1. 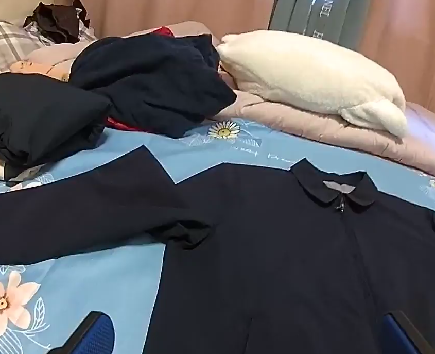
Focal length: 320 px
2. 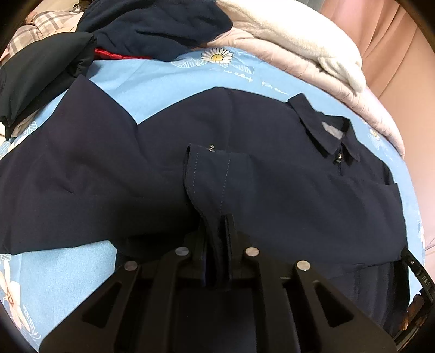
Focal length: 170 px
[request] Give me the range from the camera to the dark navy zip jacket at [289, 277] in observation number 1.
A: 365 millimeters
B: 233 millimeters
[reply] A: 365 millimeters
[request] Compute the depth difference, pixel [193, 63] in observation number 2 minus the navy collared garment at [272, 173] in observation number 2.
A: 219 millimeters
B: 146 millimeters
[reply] B: 146 millimeters
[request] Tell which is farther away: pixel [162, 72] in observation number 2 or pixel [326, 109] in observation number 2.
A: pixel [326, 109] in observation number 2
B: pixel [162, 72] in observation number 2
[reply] A: pixel [326, 109] in observation number 2
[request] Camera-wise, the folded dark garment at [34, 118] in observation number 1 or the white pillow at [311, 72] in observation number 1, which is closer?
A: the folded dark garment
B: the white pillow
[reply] A: the folded dark garment
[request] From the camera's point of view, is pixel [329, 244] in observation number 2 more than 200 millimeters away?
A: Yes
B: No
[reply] B: No
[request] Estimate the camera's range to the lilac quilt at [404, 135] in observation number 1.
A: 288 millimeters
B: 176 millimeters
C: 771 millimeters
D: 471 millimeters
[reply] C: 771 millimeters
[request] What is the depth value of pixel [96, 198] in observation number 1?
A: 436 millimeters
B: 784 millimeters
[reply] A: 436 millimeters
